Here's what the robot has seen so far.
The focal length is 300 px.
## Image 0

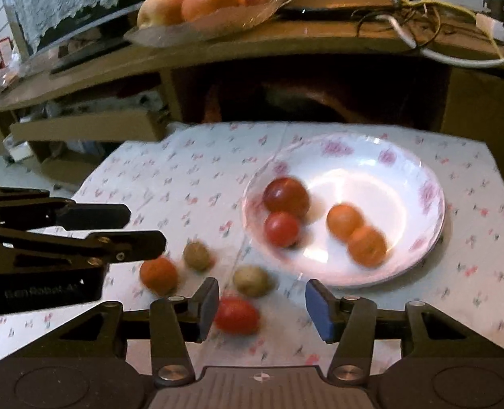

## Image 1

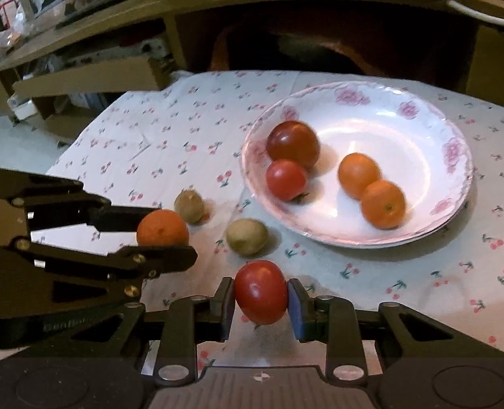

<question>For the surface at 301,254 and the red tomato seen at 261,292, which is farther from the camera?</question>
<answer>surface at 301,254</answer>
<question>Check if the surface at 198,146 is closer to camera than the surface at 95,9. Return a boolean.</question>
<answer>True</answer>
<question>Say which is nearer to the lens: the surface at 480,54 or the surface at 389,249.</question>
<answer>surface at 389,249</answer>
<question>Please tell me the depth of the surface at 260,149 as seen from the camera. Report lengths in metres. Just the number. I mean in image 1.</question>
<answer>0.245</answer>
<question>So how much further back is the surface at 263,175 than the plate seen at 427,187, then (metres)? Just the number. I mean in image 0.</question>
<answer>0.059</answer>
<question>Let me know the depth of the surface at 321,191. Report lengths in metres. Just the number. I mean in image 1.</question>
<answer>0.227</answer>
